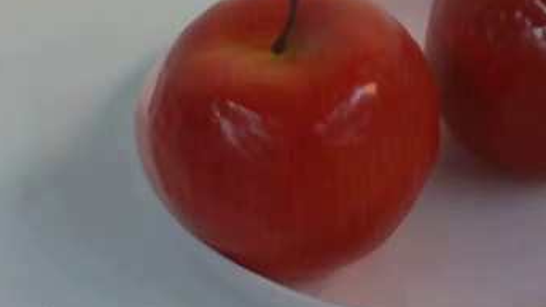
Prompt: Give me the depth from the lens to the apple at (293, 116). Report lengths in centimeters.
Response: 23.7 cm

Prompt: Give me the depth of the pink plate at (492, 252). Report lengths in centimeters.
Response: 29.1 cm

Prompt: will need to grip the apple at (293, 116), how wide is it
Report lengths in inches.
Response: 3.1 in

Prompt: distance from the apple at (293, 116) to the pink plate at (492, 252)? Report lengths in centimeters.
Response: 9.3 cm

